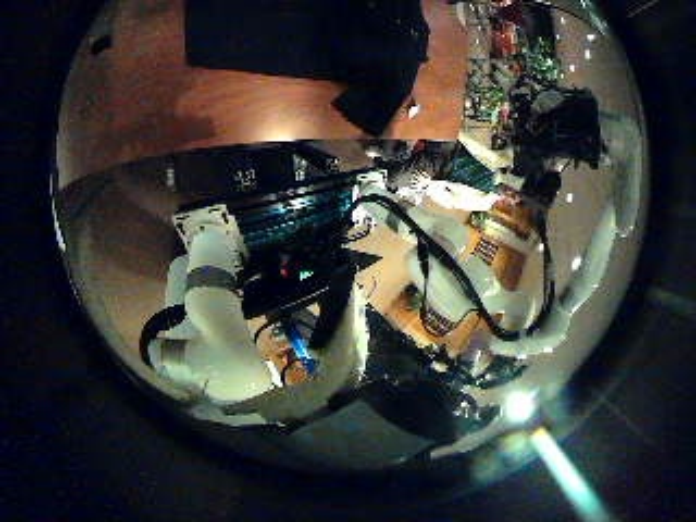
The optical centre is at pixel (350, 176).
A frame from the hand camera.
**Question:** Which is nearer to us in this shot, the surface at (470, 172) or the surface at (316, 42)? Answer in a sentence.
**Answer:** Of the surface at (470, 172) and the surface at (316, 42), nearest the camera position is the surface at (316, 42).

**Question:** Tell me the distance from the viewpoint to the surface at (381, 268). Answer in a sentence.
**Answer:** The surface at (381, 268) sits 240.4 cm from the camera.

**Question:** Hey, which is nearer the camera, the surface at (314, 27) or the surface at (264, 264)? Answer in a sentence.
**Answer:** Between the surface at (314, 27) and the surface at (264, 264), the one that comes first in depth is the surface at (314, 27).

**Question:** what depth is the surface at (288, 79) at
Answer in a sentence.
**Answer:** Relative to the camera, the surface at (288, 79) sits at a depth of 24.6 cm.

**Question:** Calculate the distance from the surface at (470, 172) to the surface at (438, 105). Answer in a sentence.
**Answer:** The distance from the surface at (470, 172) to the surface at (438, 105) is 74.6 cm.

